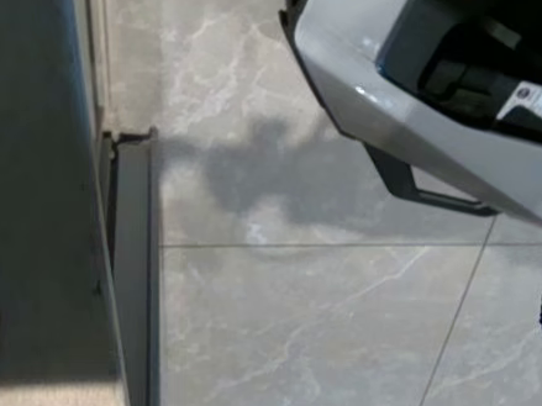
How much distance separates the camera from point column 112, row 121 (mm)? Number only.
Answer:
1052
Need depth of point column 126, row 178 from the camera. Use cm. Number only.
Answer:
103.1
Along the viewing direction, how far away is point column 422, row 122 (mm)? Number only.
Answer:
824
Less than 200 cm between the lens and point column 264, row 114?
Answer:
Yes.
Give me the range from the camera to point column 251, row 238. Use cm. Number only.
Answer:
122.2
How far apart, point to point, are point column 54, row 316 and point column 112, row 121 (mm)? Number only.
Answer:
980
